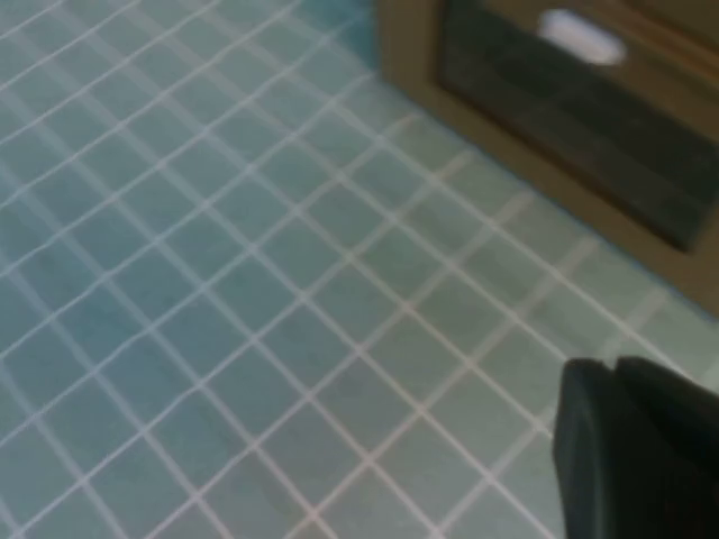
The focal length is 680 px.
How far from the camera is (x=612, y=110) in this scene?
13.88 inches

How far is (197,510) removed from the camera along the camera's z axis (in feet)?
1.17

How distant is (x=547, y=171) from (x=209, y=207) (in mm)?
219

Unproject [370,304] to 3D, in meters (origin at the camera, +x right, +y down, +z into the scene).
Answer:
(0.012, 0.017, 0.410)

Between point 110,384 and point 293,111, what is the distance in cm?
22.8

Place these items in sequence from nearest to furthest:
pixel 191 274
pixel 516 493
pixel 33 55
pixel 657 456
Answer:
pixel 657 456, pixel 516 493, pixel 191 274, pixel 33 55

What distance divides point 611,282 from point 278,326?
7.89 inches

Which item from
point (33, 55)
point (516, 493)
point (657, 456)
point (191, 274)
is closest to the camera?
point (657, 456)

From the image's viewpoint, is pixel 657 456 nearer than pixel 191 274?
Yes

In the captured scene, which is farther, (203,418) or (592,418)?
(203,418)

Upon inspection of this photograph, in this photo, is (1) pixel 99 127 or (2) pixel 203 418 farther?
(1) pixel 99 127

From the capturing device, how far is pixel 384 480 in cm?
35.8

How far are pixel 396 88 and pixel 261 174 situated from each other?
0.12 metres

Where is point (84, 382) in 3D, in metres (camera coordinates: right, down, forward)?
(-0.154, 0.061, 0.397)

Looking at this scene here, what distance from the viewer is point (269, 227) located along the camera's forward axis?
44.3 cm

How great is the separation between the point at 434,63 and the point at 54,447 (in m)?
0.32

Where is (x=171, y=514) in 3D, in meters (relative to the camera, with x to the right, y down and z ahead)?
(-0.093, 0.124, 0.357)

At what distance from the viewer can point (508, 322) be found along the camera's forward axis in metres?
0.40

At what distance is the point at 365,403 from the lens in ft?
1.24

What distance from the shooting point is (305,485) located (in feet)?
1.18

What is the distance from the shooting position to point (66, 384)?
39.7 centimetres

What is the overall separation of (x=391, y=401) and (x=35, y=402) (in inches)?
8.05

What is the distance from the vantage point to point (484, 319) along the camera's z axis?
1.312 feet
